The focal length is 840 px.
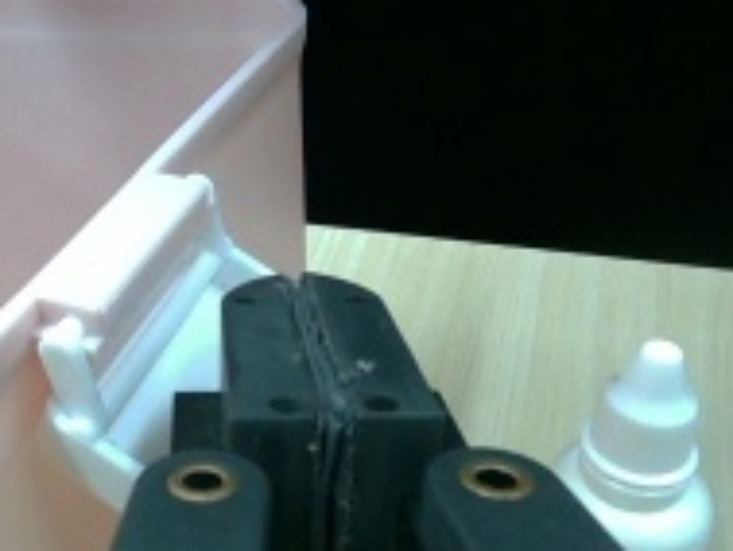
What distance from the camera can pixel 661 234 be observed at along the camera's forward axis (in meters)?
0.795

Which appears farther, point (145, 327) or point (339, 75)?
point (339, 75)

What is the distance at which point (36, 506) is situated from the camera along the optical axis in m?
0.085

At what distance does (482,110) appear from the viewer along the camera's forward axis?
778 mm

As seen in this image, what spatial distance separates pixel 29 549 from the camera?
3.35 inches

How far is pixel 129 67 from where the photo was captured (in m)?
0.209

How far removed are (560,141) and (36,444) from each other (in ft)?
2.401

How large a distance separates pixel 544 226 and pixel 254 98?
0.700 meters

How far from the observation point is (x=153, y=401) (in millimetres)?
86

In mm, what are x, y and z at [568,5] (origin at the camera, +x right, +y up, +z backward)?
(157, 216, -711)

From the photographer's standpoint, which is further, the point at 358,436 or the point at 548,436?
the point at 548,436

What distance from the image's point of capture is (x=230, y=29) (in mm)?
196

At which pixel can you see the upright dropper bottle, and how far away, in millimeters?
[645, 467], 162 millimeters

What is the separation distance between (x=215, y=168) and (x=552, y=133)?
0.675 meters

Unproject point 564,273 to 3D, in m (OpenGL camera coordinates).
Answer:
(0.071, 0.001, -0.328)

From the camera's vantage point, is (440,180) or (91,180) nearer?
(91,180)

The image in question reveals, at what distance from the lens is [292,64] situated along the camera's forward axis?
17.1 centimetres

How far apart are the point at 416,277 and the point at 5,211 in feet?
0.503
